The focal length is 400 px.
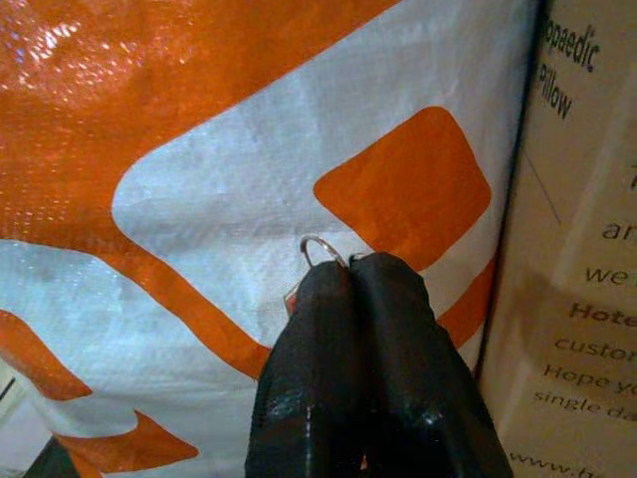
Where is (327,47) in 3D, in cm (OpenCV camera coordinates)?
(0.3, -5.5, 11.8)

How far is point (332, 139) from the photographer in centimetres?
13.2

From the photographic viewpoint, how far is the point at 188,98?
0.400ft

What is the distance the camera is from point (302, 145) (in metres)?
0.131

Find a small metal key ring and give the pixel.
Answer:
(320, 249)

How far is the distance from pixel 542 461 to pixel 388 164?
0.143 m

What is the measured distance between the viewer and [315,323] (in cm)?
6.8

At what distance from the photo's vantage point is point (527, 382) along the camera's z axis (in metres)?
0.149

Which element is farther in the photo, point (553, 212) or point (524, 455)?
point (524, 455)

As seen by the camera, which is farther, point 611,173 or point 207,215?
point 207,215

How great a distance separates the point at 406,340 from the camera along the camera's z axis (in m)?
0.065

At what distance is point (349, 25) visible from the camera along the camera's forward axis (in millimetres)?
117

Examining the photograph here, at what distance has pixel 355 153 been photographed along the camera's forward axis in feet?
0.446

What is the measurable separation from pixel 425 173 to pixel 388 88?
0.116 feet

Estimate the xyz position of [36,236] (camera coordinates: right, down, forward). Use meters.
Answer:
(-0.113, 0.001, 0.159)

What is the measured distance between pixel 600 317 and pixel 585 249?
26mm

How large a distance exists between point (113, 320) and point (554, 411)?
0.186 meters

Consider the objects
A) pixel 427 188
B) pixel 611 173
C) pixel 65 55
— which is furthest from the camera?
pixel 427 188
